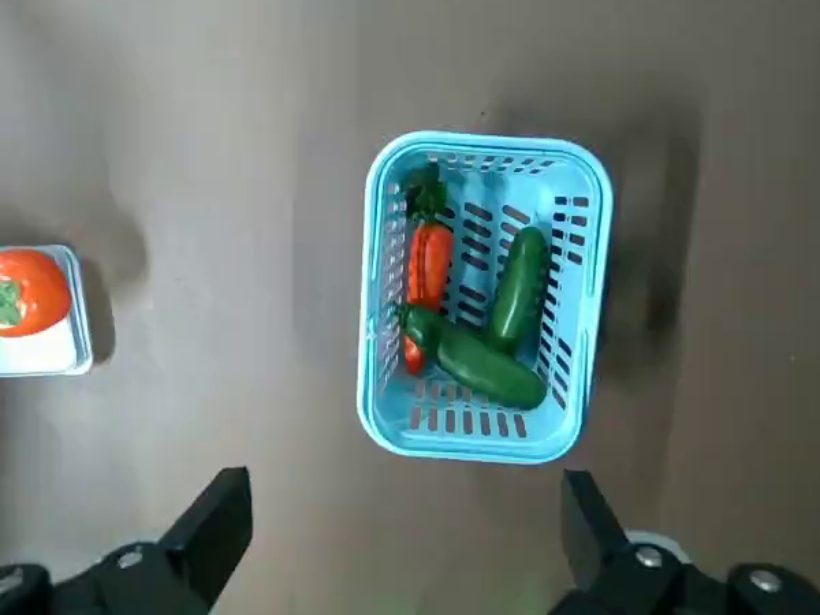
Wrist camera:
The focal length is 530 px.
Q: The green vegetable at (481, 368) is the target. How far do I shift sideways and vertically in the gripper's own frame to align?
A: It's 49 mm right and 66 mm down.
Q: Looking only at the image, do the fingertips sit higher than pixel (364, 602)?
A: Yes.
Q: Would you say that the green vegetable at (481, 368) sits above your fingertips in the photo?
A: Yes.
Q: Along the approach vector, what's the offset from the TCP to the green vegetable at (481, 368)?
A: Something like 365 mm.
